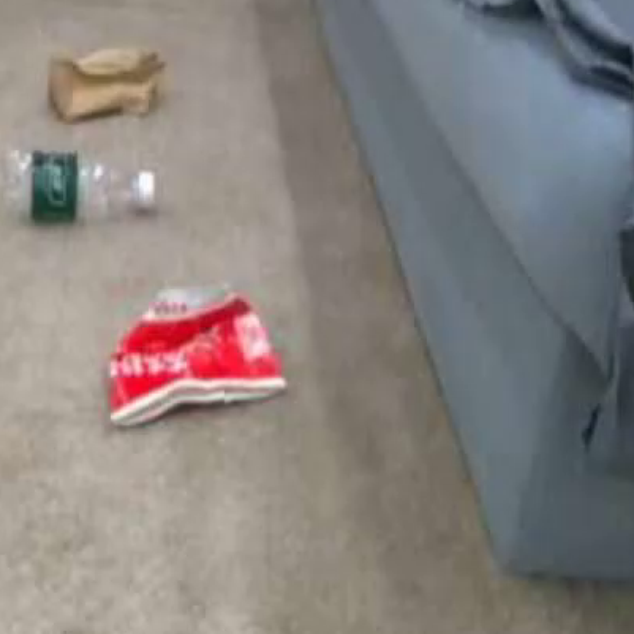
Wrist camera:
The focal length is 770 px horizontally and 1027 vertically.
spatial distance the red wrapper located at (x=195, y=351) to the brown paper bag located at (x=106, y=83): 53.1 centimeters.
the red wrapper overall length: 15.5 centimeters.
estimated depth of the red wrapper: 73.4 centimeters.
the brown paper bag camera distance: 117.2 centimeters.
